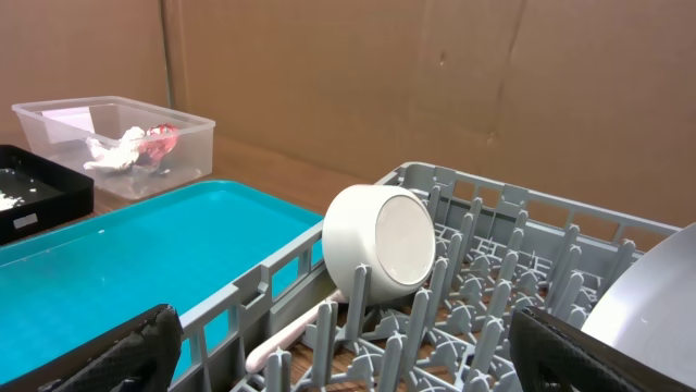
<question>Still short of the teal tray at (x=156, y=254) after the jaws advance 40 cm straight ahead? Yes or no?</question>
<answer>No.</answer>
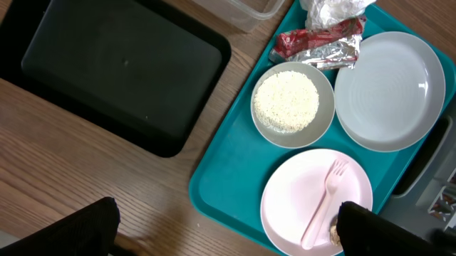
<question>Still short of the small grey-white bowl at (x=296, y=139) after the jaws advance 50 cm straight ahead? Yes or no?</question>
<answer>No.</answer>
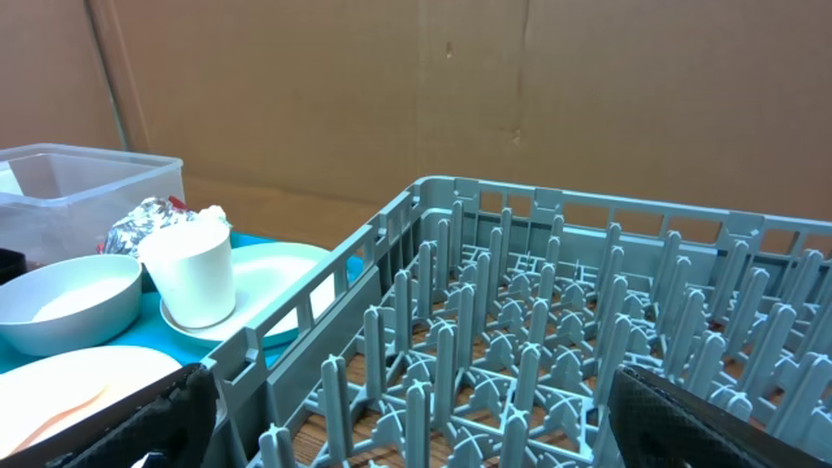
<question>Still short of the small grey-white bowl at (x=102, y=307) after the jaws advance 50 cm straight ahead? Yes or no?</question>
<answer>No.</answer>
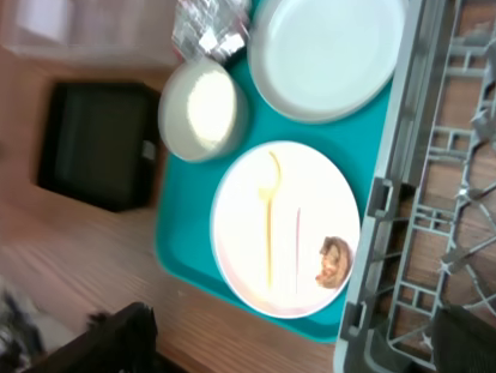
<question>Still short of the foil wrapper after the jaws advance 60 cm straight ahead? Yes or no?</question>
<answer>No.</answer>
